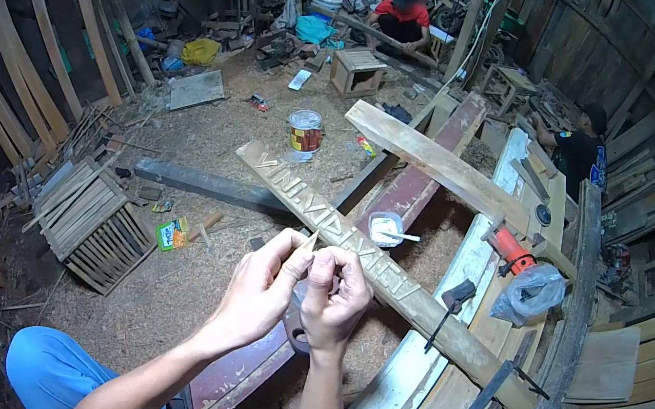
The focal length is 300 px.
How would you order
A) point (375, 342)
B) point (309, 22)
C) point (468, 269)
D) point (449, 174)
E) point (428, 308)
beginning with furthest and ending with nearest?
point (309, 22), point (375, 342), point (449, 174), point (468, 269), point (428, 308)

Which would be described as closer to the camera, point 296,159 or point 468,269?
point 468,269

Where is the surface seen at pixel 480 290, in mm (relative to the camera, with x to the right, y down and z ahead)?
(455, 246, 775)

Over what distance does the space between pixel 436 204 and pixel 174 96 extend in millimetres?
1877

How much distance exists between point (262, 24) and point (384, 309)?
6.719 feet

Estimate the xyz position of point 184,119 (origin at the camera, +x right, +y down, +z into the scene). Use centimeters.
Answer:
(-94.1, -57.7, 179.2)

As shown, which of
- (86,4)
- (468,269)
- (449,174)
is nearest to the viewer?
(468,269)

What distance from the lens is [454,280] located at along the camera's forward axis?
0.780m

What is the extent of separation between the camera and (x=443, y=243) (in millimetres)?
1322

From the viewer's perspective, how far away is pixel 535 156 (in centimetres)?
112.3

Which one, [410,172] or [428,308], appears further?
[410,172]

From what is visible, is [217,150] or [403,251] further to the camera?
[217,150]

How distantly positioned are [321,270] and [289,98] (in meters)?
1.923

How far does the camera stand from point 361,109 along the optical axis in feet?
3.354

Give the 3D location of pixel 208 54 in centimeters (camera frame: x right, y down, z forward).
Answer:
(-92.8, -122.3, 207.0)

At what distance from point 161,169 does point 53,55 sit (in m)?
1.491

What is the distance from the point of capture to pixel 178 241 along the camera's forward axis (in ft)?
4.340

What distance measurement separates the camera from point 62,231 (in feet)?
2.852

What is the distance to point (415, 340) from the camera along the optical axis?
0.675 meters

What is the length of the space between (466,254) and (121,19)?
236.3 cm

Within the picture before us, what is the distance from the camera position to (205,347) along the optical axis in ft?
0.765

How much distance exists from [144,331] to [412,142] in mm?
1340

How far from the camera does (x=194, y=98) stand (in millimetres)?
1854
